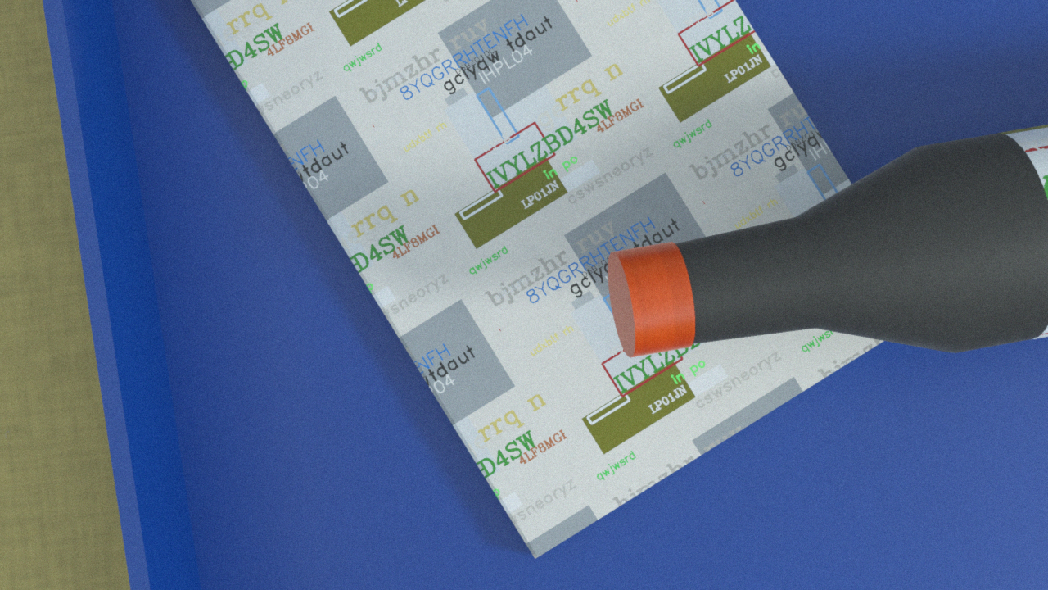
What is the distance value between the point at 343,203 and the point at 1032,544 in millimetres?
237

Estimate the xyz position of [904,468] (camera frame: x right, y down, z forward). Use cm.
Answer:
(11.8, 5.4, 58.1)

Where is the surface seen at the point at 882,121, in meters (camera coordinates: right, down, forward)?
(0.112, -0.054, 0.587)

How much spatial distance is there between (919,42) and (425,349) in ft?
0.60

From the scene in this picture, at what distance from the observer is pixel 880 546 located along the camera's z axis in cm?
58.0

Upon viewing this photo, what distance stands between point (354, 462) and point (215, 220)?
0.287 ft

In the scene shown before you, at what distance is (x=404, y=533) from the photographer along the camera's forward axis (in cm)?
58.0

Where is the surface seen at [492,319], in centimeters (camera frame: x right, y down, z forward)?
(-1.0, 0.8, 57.2)

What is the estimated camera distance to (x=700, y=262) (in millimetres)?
514

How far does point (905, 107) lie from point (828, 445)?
0.11 m

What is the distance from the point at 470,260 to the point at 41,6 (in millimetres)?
160

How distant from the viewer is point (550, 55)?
0.58 metres

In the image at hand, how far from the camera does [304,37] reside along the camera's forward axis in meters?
0.58

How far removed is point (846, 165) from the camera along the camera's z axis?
586mm

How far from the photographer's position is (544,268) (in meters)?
0.57

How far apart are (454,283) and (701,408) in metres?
0.08

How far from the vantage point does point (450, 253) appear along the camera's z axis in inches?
22.55

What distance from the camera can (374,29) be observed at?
577mm
